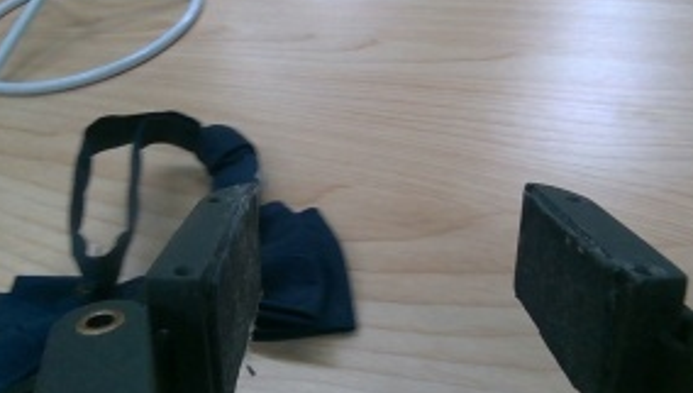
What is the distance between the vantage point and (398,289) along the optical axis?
162 millimetres

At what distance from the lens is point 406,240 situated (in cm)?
17.4

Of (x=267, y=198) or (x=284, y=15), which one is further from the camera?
(x=284, y=15)

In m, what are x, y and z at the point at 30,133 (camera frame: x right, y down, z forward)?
(-0.142, -0.028, 0.237)

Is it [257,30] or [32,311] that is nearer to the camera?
[32,311]

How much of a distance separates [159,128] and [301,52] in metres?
0.088

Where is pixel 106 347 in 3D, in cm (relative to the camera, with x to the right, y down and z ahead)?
(-2.9, 1.8, 6.3)

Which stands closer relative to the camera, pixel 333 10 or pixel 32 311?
pixel 32 311

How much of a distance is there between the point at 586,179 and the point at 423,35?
0.113 metres

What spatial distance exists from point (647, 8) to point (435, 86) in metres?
0.117

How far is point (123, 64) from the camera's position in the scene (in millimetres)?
261

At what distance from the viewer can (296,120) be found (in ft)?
0.731

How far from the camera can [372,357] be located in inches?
5.84

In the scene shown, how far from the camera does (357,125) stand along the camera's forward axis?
0.216m

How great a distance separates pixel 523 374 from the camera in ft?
0.461

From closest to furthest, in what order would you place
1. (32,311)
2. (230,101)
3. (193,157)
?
(32,311) → (193,157) → (230,101)

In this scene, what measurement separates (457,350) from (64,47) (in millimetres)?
262

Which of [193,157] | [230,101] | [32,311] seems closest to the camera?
[32,311]

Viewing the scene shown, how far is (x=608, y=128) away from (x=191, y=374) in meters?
0.182

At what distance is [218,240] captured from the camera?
0.264ft

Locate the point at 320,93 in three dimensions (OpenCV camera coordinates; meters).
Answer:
(-0.011, -0.045, 0.233)

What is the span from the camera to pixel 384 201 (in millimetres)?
187

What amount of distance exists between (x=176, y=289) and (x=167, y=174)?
0.488ft
